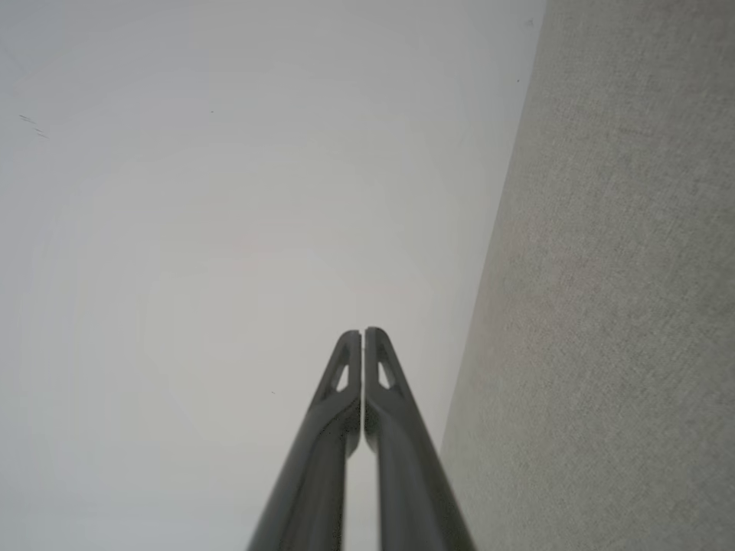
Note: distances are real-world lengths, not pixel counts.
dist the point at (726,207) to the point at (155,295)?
That's roughly 0.641 meters.
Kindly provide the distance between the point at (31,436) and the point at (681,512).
My estimate is 0.935 meters.
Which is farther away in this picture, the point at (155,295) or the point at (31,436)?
Probably the point at (31,436).
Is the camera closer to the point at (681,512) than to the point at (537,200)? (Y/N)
Y
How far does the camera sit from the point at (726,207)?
Maybe 0.144 meters.
